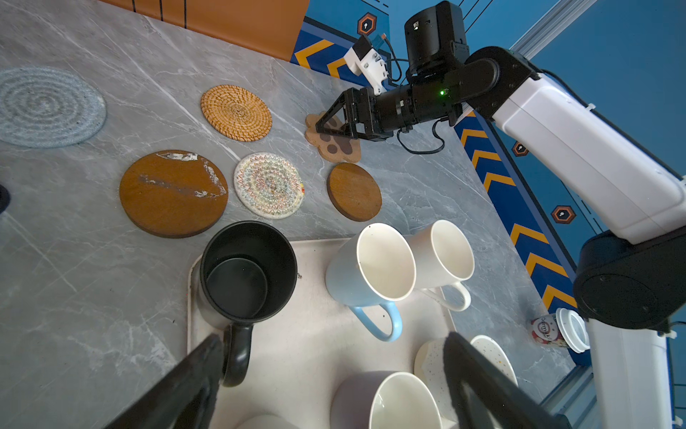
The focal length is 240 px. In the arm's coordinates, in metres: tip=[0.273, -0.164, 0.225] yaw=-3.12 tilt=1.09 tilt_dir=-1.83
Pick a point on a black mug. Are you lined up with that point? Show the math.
Black mug: pixel (245, 274)
Where the gripper would land, going straight down: (237, 362)
Offset right in the picture: about -0.009 m, ignoring height (the point only appears right of the landing spot because of the viewpoint)
Offset up in the picture: about 0.084 m
Picture right, in the arm's axes = (cos(yaw), sin(yaw)) = (cos(-3.12), sin(-3.12)) = (-1.000, -0.022)
Picture up, in the arm's axes = (-sin(yaw), cos(yaw)) = (0.022, -1.000)
Move = offset right * picture right + offset up * picture up = -0.009 * (-1.000, -0.022) + 0.084 * (0.022, -1.000) = (0.011, -0.084) m
Target = tip + move = (0.273, -0.164) + (0.011, -0.084) = (0.284, -0.248) m
Distance to move = sqrt(0.011^2 + (-0.084)^2) = 0.085 m
Lined up (within 0.02 m)? 0.085 >= 0.02, so no
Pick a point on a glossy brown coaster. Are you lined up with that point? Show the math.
Glossy brown coaster: pixel (172, 193)
Where the gripper would land, going straight down: (237, 362)
Offset right in the picture: about -0.107 m
Offset up in the picture: about 0.161 m
Picture right, in the arm's axes = (cos(yaw), sin(yaw)) = (cos(-3.12), sin(-3.12)) = (-1.000, -0.022)
Picture up, in the arm's axes = (-sin(yaw), cos(yaw)) = (0.022, -1.000)
Move = offset right * picture right + offset up * picture up = -0.107 * (-1.000, -0.022) + 0.161 * (0.022, -1.000) = (0.111, -0.159) m
Target = tip + move = (0.273, -0.164) + (0.111, -0.159) = (0.384, -0.323) m
Distance to move = sqrt(0.111^2 + (-0.159)^2) = 0.194 m
Lined up (within 0.02 m)? 0.194 >= 0.02, so no
